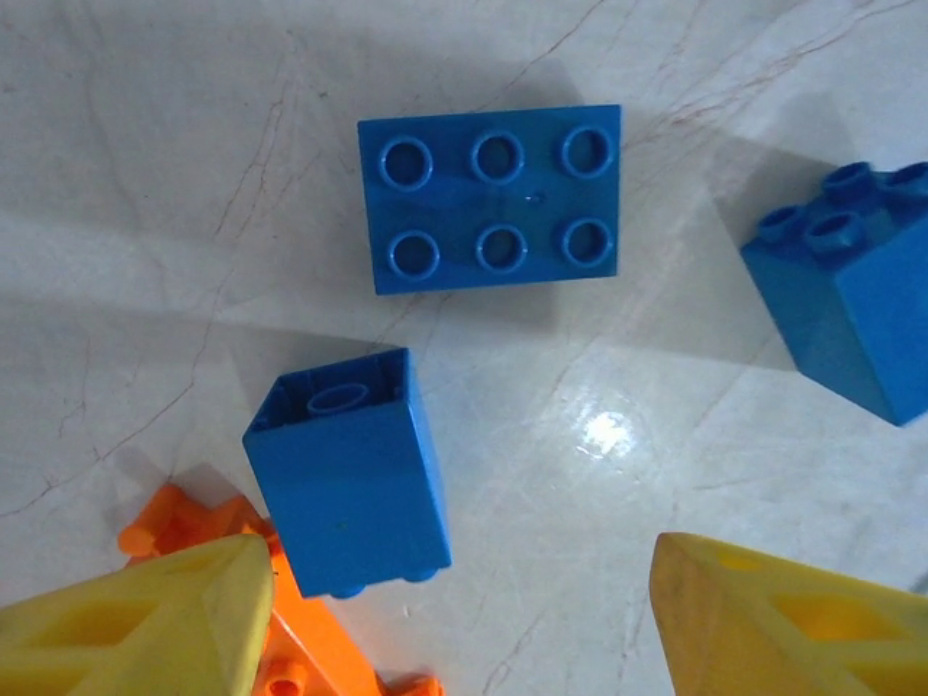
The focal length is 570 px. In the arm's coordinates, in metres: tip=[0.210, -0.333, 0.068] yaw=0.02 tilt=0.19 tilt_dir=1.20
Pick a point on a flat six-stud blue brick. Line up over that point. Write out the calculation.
Flat six-stud blue brick: pixel (493, 196)
Spot straight below the gripper: (449, 479)
Gap right in the picture ≈ 0.009 m
Gap up in the picture ≈ 0.058 m
Picture right, in the arm's axes = (cos(yaw), sin(yaw)) = (cos(0.02), sin(0.02)) = (1.000, 0.020)
Picture up, in the arm's axes = (-sin(yaw), cos(yaw)) = (-0.020, 1.000)
Move = gap right · picture right + gap up · picture up = 0.009 · (1.000, 0.020) + 0.058 · (-0.020, 1.000) = (0.008, 0.058) m
Goal = tip + move = (0.210, -0.333) + (0.008, 0.058) = (0.218, -0.275) m
Distance to move = √(0.008² + 0.058²) = 0.059 m
Lined up already (within 0.02 m)? 0.059 ≥ 0.02, so no
